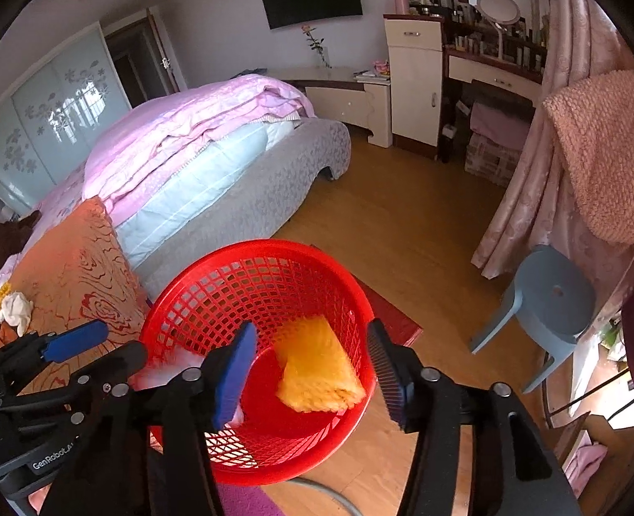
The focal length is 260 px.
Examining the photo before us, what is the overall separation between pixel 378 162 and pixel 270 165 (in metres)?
0.641

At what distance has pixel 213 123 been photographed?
724 mm

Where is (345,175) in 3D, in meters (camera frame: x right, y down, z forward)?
(0.140, -0.405, 1.209)

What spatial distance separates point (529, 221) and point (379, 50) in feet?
4.700

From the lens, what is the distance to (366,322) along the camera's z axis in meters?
0.167

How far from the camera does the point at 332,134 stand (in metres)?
0.989

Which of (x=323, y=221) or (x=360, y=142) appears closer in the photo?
(x=323, y=221)

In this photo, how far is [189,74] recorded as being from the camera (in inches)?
107.84

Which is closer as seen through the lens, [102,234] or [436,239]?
[102,234]

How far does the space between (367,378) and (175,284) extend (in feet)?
0.619

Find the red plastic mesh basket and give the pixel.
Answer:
(214, 281)

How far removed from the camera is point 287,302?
0.271 m

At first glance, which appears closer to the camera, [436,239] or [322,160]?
[436,239]

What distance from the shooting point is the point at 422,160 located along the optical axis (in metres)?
1.230

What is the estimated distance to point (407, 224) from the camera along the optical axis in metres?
0.954

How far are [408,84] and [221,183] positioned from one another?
0.992m

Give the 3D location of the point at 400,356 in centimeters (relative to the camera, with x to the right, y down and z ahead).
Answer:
(3.2, 3.7, 8.7)

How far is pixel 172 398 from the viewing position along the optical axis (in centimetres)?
6.0
